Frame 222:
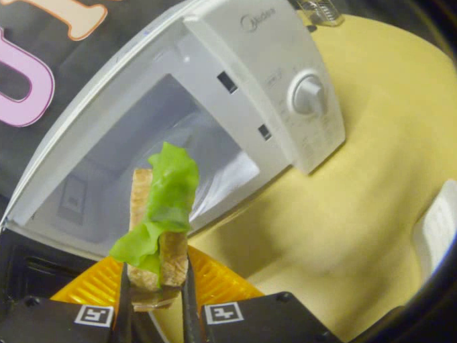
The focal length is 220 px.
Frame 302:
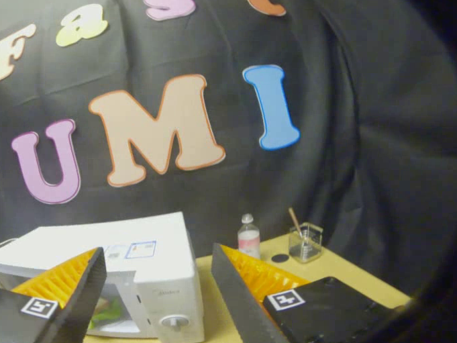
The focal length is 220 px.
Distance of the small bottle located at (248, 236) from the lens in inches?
22.0
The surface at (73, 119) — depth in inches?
20.3
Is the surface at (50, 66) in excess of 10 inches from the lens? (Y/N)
Y.
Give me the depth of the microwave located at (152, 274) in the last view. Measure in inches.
8.8
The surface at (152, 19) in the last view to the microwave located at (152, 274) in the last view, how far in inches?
31.7
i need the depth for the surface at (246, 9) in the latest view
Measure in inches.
23.3
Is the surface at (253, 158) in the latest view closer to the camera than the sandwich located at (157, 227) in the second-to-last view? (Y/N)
N.
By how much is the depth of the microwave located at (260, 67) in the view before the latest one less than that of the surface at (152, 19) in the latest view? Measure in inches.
15.0
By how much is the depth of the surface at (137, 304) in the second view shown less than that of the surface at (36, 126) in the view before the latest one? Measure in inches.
5.6
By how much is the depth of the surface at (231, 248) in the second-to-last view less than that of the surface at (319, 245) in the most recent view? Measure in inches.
11.0
